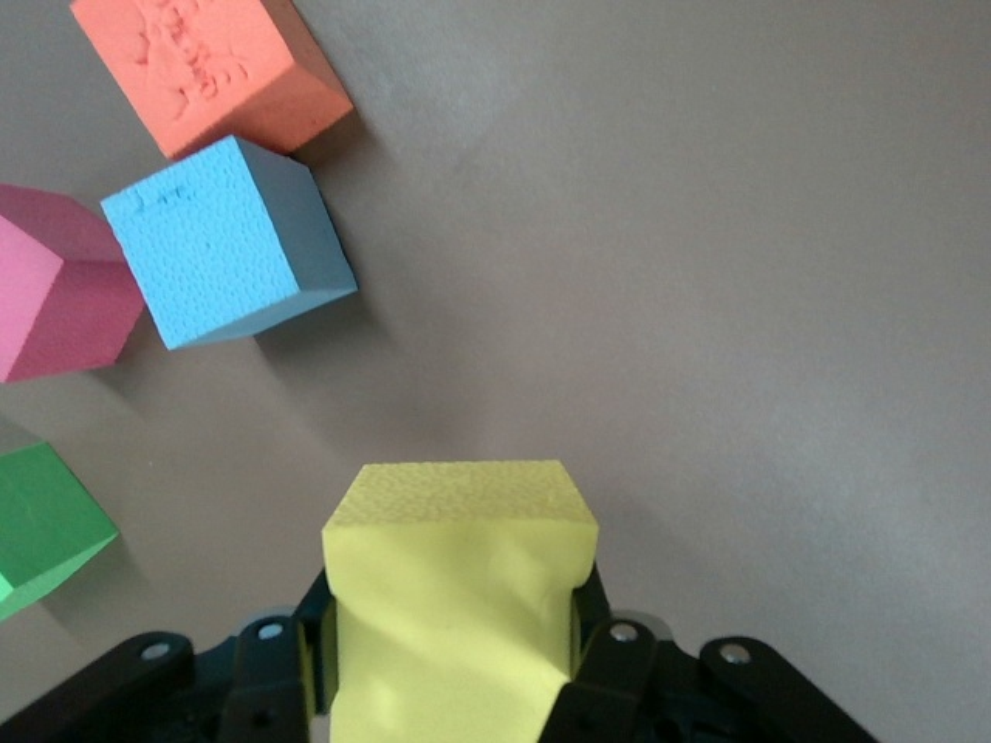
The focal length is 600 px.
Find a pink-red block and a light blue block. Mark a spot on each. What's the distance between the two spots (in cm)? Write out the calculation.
Pink-red block: pixel (70, 294), depth ~ 24.2 cm
Light blue block: pixel (228, 239), depth ~ 21.6 cm
Difference in the image plane ~ 7.8 cm
Depth difference = 24.2 - 21.6 = 2.6 cm
Distance = sqrt(difference in the image plane**2 + depth difference**2) = sqrt(7.8**2 + 2.6**2) = 8.2 cm
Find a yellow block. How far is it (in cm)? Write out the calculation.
Position in the image: (459, 561)
Edge pixels: (338, 602), (570, 602)
Size in the image = 570 - 338 = 232 px
True size ~ 5.2 cm
Depth = focal length * true size / size in the image = 600 * 5.2 / 232 = 13.4 cm
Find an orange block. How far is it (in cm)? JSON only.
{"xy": [208, 70], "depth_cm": 20.9}
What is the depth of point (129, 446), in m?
0.303
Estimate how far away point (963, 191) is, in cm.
24.3
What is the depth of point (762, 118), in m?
0.246
